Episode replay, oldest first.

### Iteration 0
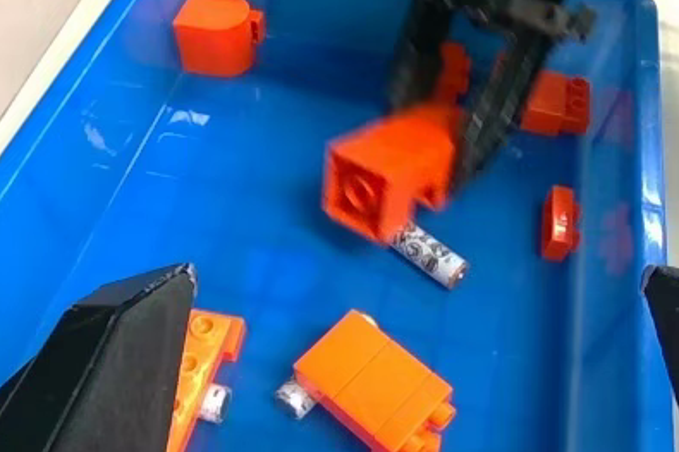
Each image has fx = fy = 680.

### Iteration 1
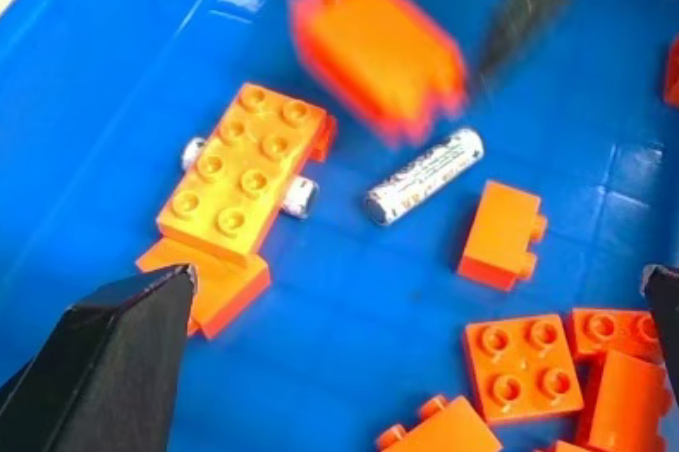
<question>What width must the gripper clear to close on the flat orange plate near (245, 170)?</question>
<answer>about 1.1 inches</answer>
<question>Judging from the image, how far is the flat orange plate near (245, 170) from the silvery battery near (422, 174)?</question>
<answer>about 2.2 inches</answer>
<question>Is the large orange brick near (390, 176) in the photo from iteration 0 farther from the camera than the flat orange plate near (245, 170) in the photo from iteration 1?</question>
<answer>yes</answer>
